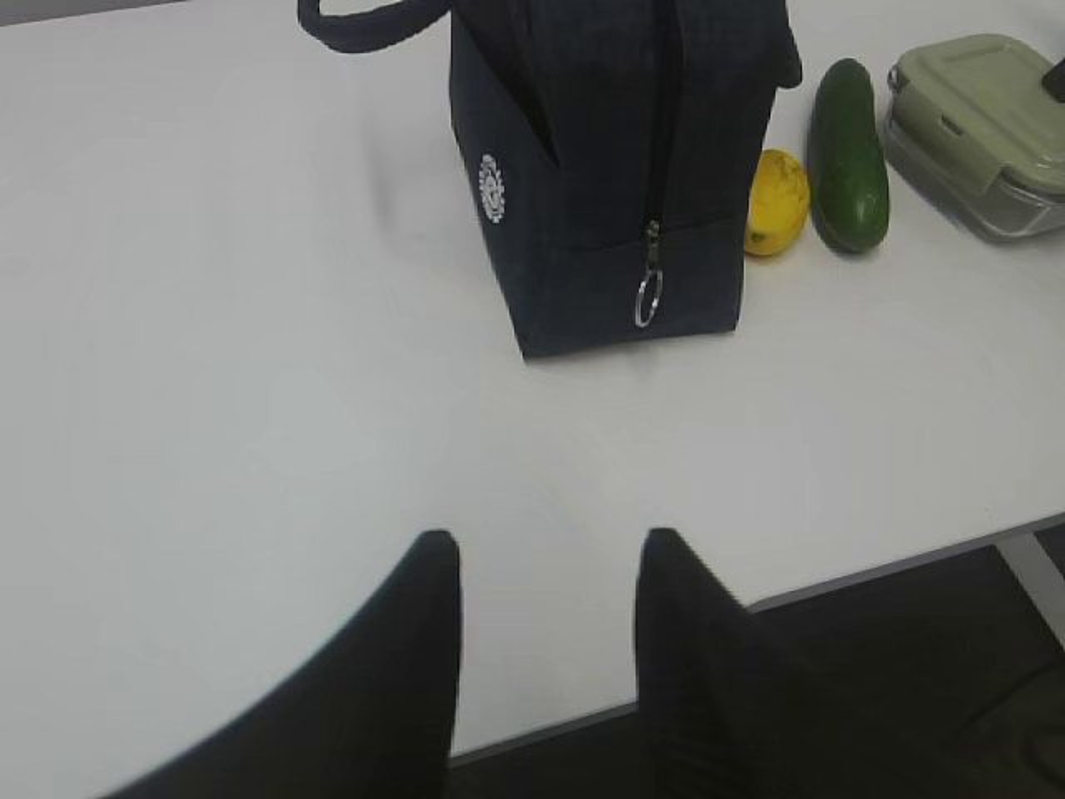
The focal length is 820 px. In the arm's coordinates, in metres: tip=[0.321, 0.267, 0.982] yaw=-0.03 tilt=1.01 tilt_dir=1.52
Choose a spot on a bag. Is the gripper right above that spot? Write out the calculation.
Bag: pixel (614, 167)
Spot straight below the gripper: below the picture
Gap right in the picture: about 0.031 m
Gap up in the picture: about 0.219 m
Picture right, in the arm's axes = (cos(yaw), sin(yaw)) = (cos(-0.03), sin(-0.03)) = (1.000, -0.030)
Picture up, in the arm's axes = (-sin(yaw), cos(yaw)) = (0.030, 1.000)
Move = gap right * picture right + gap up * picture up = 0.031 * (1.000, -0.030) + 0.219 * (0.030, 1.000) = (0.038, 0.218) m
Goal = tip + move = (0.321, 0.267) + (0.038, 0.218) = (0.359, 0.485) m
Length of the move = sqrt(0.038^2 + 0.218^2) = 0.221 m
Lined up (within 0.02 m)? 0.221 >= 0.02, so no
